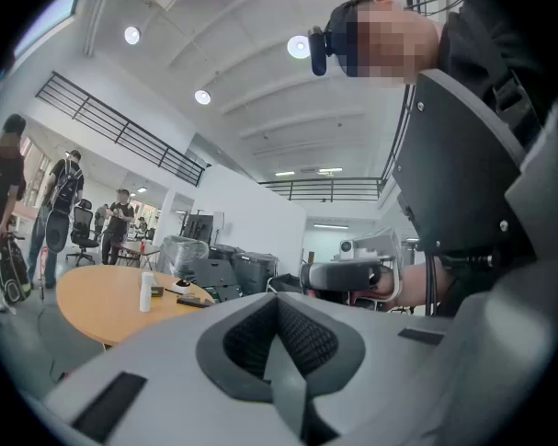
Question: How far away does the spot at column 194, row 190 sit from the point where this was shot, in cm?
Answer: Roughly 597.1 centimeters.

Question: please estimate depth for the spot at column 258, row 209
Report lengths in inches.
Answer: About 168.7 inches.

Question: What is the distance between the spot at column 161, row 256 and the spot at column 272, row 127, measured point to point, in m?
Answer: 7.743 meters or so.

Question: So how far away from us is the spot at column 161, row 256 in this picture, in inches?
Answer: Somewhere near 84.3 inches.

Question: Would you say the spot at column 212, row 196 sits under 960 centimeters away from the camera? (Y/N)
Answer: Y.

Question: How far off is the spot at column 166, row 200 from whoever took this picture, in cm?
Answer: 496.4 centimeters from the camera.

